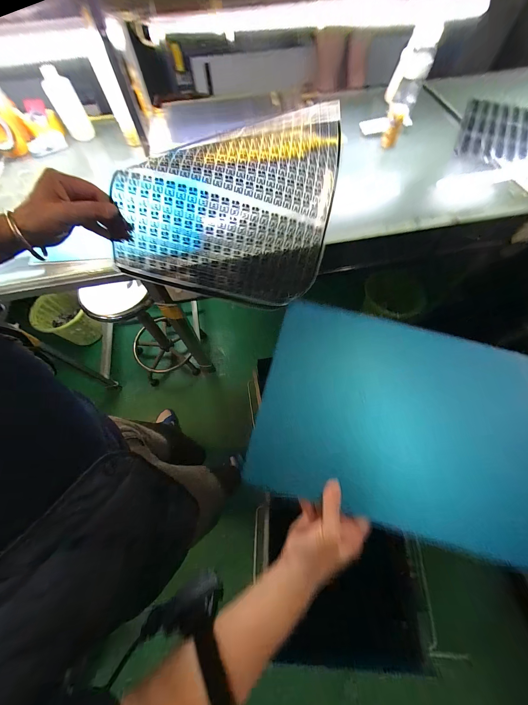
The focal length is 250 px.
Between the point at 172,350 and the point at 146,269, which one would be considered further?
the point at 172,350

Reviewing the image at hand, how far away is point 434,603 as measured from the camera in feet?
3.173

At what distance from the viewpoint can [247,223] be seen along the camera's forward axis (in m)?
0.378

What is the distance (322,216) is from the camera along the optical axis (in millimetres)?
398

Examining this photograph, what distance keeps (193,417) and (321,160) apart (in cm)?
129.5

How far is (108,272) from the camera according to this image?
0.664 meters

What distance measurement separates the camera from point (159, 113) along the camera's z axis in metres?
1.002

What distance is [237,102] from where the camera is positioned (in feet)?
3.304

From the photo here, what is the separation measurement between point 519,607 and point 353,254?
50.39 inches

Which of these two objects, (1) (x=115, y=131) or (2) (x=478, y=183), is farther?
(2) (x=478, y=183)

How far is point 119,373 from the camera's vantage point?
160.6 cm

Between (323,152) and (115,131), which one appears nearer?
(323,152)

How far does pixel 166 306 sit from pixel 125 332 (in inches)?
34.48

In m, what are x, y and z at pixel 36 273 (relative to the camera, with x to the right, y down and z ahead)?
(-0.599, -0.207, 0.669)

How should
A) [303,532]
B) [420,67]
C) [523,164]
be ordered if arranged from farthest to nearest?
1. [523,164]
2. [420,67]
3. [303,532]

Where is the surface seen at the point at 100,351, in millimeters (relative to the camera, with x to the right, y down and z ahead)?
(-991, -3, 1539)

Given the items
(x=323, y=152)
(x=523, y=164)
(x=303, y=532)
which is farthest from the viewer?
(x=523, y=164)

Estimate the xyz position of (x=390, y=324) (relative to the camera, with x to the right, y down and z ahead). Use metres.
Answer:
(0.224, -0.050, 0.451)

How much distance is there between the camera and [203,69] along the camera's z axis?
1844mm

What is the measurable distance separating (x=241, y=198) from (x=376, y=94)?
1133 millimetres

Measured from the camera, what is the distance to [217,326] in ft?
4.730

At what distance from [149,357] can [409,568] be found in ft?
4.703

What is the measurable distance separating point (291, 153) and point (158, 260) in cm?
26.1
